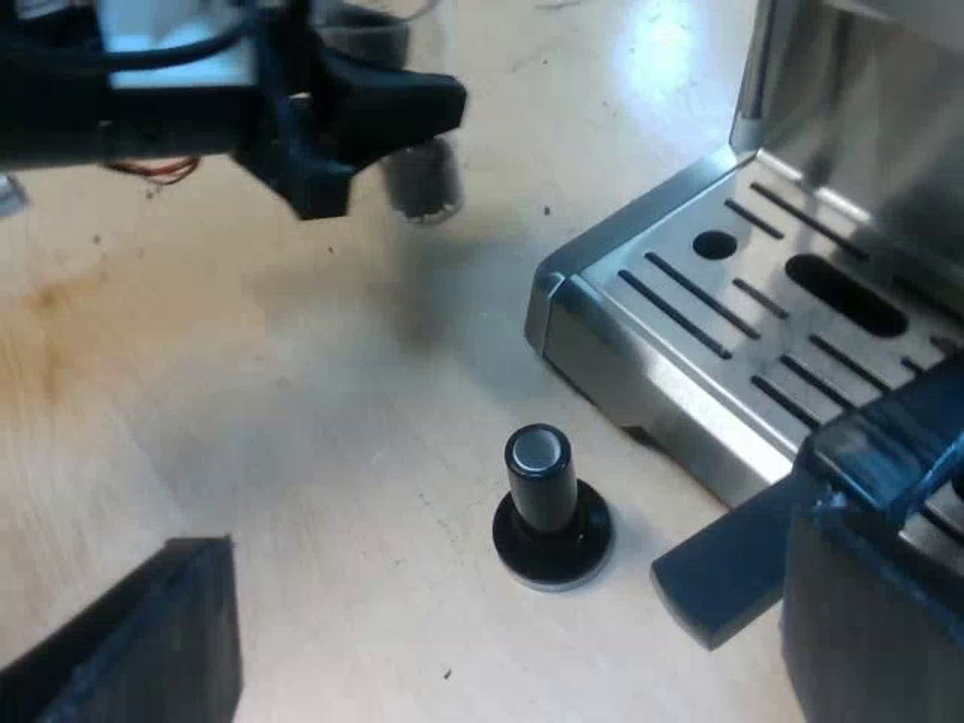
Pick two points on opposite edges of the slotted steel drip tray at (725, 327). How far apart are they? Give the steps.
True size: about 13.6 cm
Edges: (605, 411), (860, 223)
Apparent size = sqrt((860 - 605)^2 + (411 - 223)^2) = 317 px
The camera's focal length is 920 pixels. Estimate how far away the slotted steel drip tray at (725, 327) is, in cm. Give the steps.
Distance = focal length * true size / apparent size = 920 * 13.6 / 317 = 39.5 cm
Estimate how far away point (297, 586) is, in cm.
39.4
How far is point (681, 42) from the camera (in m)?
0.591
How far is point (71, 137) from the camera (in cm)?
32.3
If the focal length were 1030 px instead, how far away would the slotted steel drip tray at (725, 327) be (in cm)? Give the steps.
Distance = focal length * true size / apparent size = 1030 * 13.6 / 317 = 44.2 cm
